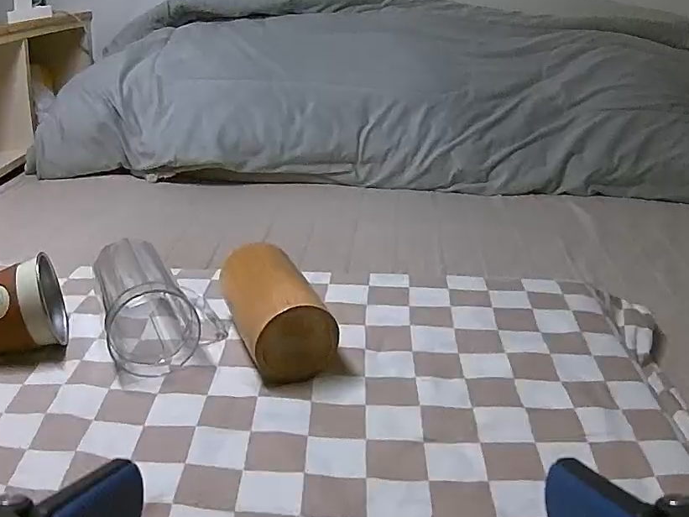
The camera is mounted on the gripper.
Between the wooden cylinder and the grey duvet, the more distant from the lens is the grey duvet.
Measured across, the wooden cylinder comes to 3 in.
